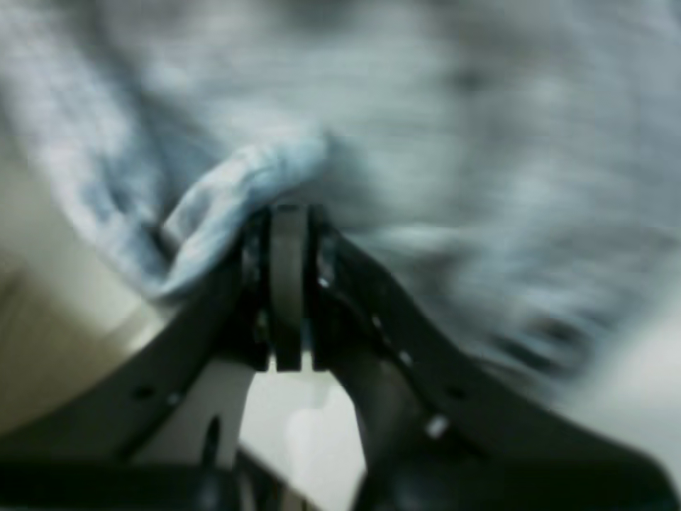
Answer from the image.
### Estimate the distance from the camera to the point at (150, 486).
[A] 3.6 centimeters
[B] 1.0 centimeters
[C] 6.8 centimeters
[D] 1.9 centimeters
A

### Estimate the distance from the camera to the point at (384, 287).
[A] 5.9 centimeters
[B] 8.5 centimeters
B

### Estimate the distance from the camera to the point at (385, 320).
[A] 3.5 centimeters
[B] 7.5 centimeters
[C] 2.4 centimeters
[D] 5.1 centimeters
B

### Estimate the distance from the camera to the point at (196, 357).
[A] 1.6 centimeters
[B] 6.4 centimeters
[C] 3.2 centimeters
B

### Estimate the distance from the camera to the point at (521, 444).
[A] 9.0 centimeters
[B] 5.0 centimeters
B

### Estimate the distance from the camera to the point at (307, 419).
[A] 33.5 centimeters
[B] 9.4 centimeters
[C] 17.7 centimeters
C

